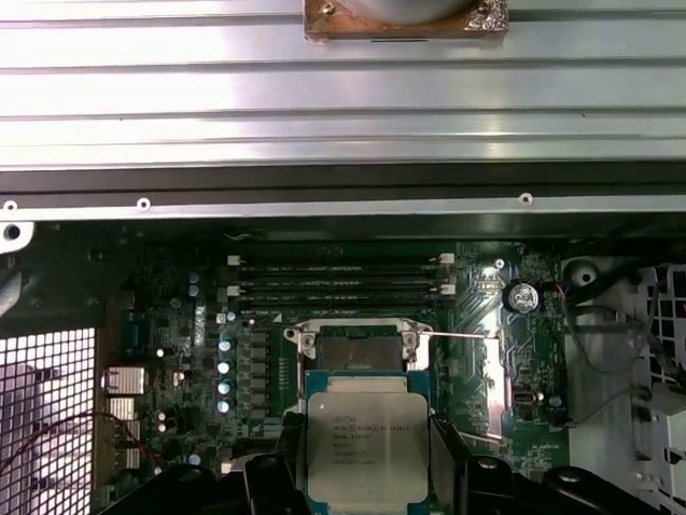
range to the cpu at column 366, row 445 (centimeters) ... 15
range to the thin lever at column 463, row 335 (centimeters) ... 29
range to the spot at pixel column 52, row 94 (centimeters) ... 34
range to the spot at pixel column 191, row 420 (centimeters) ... 29
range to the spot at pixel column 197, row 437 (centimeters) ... 29
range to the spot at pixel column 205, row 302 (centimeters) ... 30
